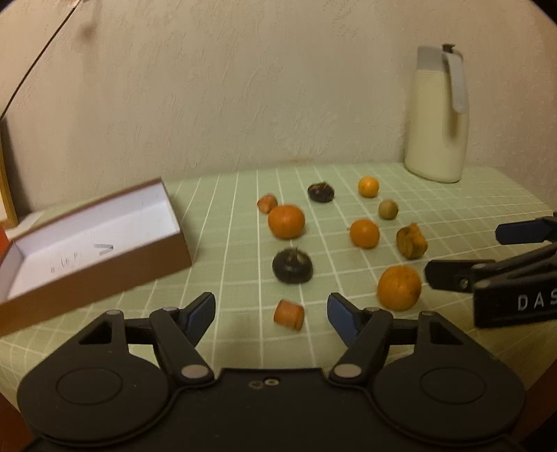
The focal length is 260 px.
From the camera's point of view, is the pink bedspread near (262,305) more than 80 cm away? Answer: I can't see the pink bedspread here.
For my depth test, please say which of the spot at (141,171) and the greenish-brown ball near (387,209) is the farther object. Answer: The spot at (141,171)
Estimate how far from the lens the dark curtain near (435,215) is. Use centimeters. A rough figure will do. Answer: I can't see the dark curtain here.
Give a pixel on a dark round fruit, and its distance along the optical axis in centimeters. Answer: (320,192), 37 cm
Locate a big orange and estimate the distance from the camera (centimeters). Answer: (286,221), 29 cm
